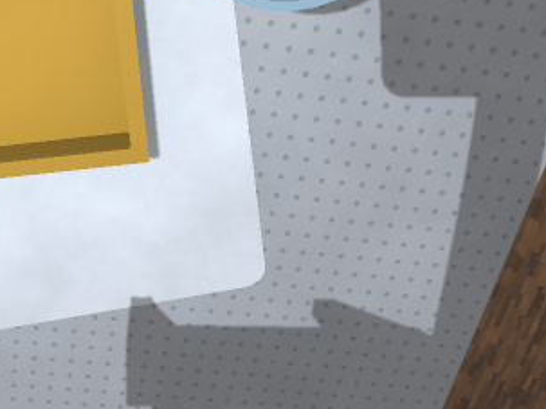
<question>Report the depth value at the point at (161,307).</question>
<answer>Somewhere near 398mm.</answer>
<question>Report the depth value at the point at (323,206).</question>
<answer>Somewhere near 388mm.</answer>
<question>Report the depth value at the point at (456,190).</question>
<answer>Somewhere near 399mm.</answer>
